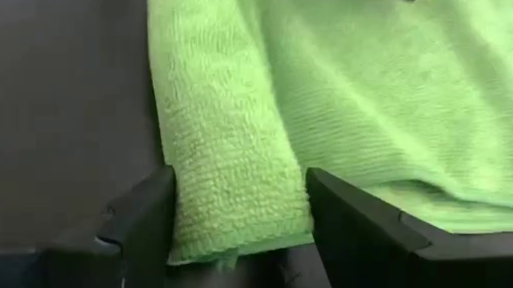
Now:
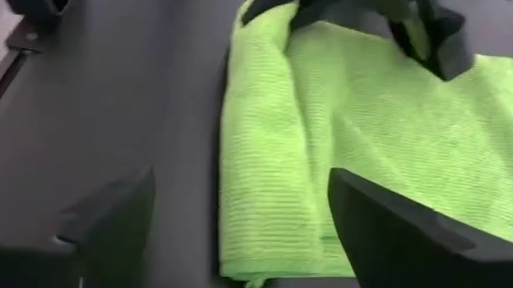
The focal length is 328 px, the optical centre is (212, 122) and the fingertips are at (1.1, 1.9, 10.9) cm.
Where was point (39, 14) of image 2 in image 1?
out of view
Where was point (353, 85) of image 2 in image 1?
[307, 16]
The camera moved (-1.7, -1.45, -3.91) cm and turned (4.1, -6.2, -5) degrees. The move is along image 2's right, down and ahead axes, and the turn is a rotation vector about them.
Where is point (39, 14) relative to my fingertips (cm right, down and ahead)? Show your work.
In image 1: out of view, so can't triangulate
Depth: about 19.6 cm
Right of the camera = (x - centre x) * depth / focal length = (39 - 212) * 19.6 / 328 = -10.3 cm
Down from the camera = (y - centre y) * depth / focal length = (14 - 122) * 19.6 / 328 = -6.5 cm
Offset = (right, down, depth) - fingertips = (-10.3, -6.5, 19.6) - (1.1, 1.9, 10.9) = (-11.4, -8.4, 8.7) cm
Between the fingers? no
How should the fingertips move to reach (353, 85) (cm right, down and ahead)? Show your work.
In image 1: (307, 16)
Lens distortion: small
Corrected for the turn = (307, 16) rotated by (-4.1, 6.2, 5) degrees = (353, 48)
Parallax in y = 48 - 85 = -37 px
Pixels from centre = 48 - 122 = -74 px
Depth = (focal length * move down - pixels from centre * move ahead) / parallax = (328 * (-1.45) - (-74) * (-3.91)) / (-37) = (-475.6 - 289.34) / (-37) = -764.94 / (-37) = 20.7 cm
Right of the camera = (x - centre x) * depth / focal length = (353 - 212) * 20.7 / 328 = 8.9 cm
Down from the camera = (y - centre y) * depth / focal length = (85 - 122) * 20.7 / 328 = -2.3 cm
Offset = (right, down, depth) - fingertips = (8.9, -2.3, 20.7) - (1.1, 1.9, 10.9) = (7.8, -4.2, 9.8) cm
Between the fingers? no
